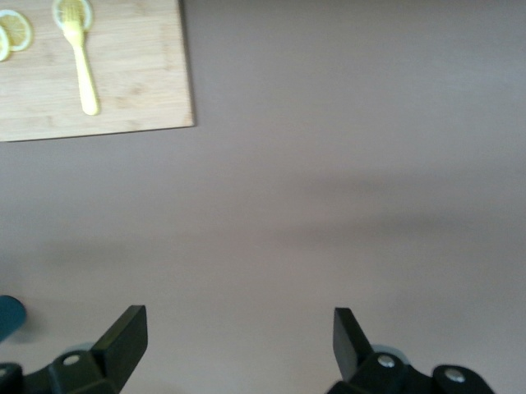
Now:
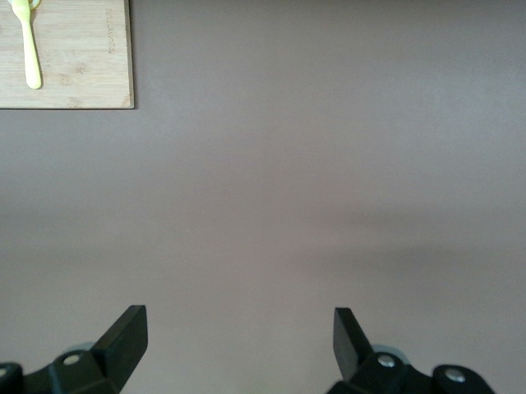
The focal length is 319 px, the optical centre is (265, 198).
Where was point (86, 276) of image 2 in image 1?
[157, 299]
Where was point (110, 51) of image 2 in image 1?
[167, 68]
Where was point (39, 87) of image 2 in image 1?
[96, 113]
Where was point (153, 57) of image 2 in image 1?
[211, 70]
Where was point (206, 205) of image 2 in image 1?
[276, 219]
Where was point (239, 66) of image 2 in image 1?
[303, 72]
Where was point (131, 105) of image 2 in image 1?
[191, 123]
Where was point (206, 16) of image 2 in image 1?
[265, 21]
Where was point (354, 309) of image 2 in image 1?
[433, 312]
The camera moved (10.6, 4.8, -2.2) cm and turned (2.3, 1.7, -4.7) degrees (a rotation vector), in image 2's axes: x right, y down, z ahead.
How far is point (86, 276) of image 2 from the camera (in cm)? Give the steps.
Same point in image 1: (157, 299)
Lens distortion: small
With the camera's turn undone = (157, 299) rotated by (-2.3, -1.7, 4.7) degrees = (136, 305)
Parallax in x = 136 - 86 = 50 px
Pixels from centre = 136 - 265 = -129 px
Depth = (focal length * move right - pixels from centre * move ahead) / parallax = (319 * 10.6 - (-129) * (-2.2)) / 50 = (3381.4 - 283.8) / 50 = 3097.6 / 50 = 62.0 cm
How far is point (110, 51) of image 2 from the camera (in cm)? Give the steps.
Same point in image 1: (167, 68)
Lens distortion: small
With the camera's turn undone = (167, 68) rotated by (-2.3, -1.7, 4.7) degrees = (169, 74)
Parallax in x = 169 - 110 = 59 px
Pixels from centre = 169 - 265 = -96 px
Depth = (focal length * move right - pixels from centre * move ahead) / parallax = (319 * 10.6 - (-96) * (-2.2)) / 59 = (3381.4 - 211.2) / 59 = 3170.2 / 59 = 53.7 cm
